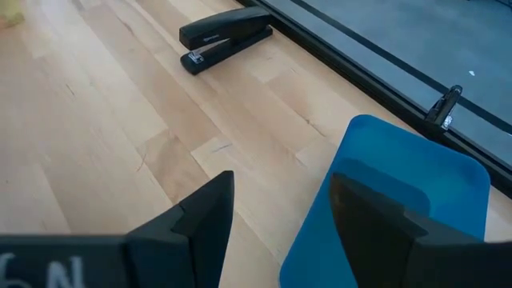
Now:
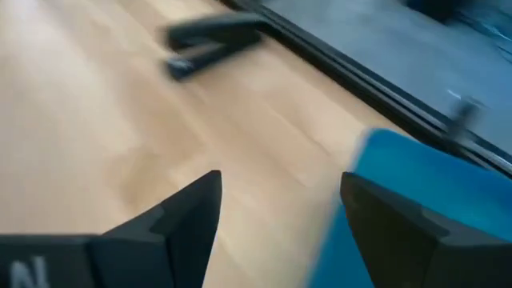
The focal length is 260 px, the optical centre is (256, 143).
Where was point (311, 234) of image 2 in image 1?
[307, 202]
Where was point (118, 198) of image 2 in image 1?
[151, 174]
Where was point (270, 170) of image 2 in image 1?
[275, 151]
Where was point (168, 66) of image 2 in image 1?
[185, 60]
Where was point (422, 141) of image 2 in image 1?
[409, 124]
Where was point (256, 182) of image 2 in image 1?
[262, 160]
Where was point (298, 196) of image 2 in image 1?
[298, 172]
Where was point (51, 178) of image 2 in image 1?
[97, 158]
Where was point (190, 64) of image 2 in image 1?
[203, 58]
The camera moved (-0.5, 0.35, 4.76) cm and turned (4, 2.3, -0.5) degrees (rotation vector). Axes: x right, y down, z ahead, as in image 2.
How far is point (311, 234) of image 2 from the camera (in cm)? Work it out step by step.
In image 1: (307, 202)
Lens distortion: small
Corrected for the turn = (307, 202) rotated by (-4, -2.3, 0.5) degrees = (296, 221)
Shift in x = 296 − 311 = -15 px
Pixels from centre = 296 − 256 = 40 px
Depth = (focal length × move right − pixels from centre × move ahead) / shift = (260 × (-0.5) − 40 × 4.76) / (-15) = (-130 − 190.4) / (-15) = -320.4 / (-15) = 21.4 cm
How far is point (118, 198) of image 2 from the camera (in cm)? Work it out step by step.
In image 1: (151, 174)
Lens distortion: small
Corrected for the turn = (151, 174) rotated by (-4, -2.3, 0.5) degrees = (137, 192)
Shift in x = 137 − 118 = 19 px
Pixels from centre = 137 − 256 = -119 px
Depth = (focal length × move right − pixels from centre × move ahead) / shift = (260 × (-0.5) − (-119) × 4.76) / 19 = (-130 − (-566.44)) / 19 = 436.44 / 19 = 23.0 cm
